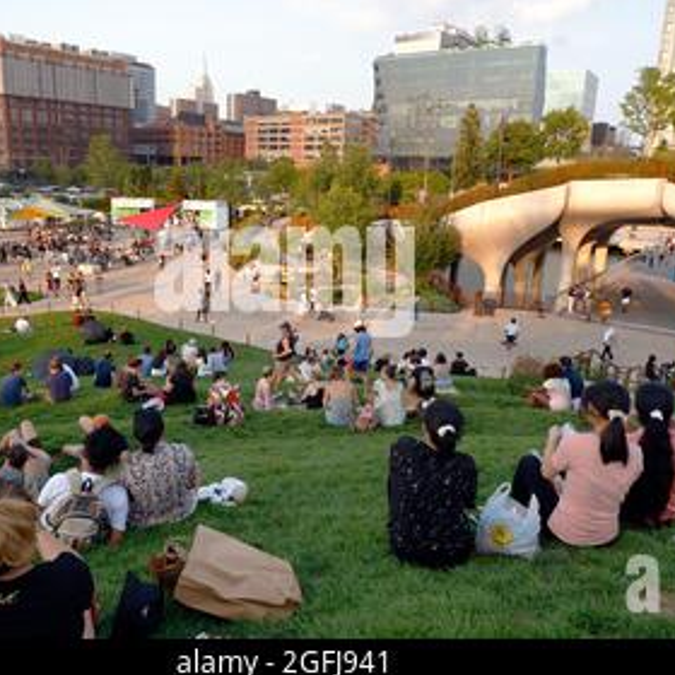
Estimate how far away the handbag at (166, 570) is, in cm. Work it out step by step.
Opposite edges: (179, 541), (160, 587)
Real size ≈ 36.1 cm
Size in pixels = √((179 - 160)² + (587 - 541)²) = 50 px
Focal length ≈ 620 px
Distance = focal length · real size / size in pixels = 620 · 36.1 / 50 = 447.6 cm
